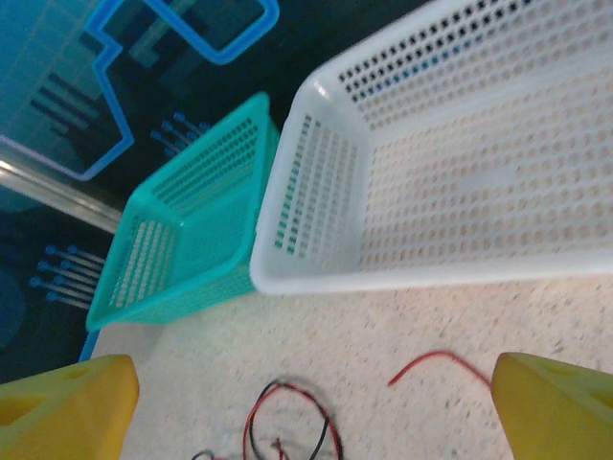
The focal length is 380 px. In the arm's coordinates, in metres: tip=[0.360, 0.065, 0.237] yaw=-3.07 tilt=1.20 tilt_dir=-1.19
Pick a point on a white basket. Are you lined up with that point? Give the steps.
White basket: at (445, 150)
Where the gripper would land if lowered straight down: (537, 454)
Gap right in the image ~ 0.006 m (measured in the arm's xy plane; from this camera angle, the point appears left of the landing spot)
Gap up in the image ~ 0.263 m
Image right, in the arm's axes = (cos(yaw), sin(yaw)) = (cos(-3.07), sin(-3.07)) = (-0.997, -0.072)
Image up, in the arm's axes = (-sin(yaw), cos(yaw)) = (0.072, -0.997)
Move = gap right * image right + gap up * image up = 0.006 * (-0.997, -0.072) + 0.263 * (0.072, -0.997) = (0.013, -0.263) m
Goal = tip + move = (0.360, 0.065) + (0.013, -0.263) = (0.373, -0.198) m
Length of the move = sqrt(0.013**2 + (-0.263)**2) = 0.263 m
Lined up (within 0.02 m)? 0.263 >= 0.02, so no
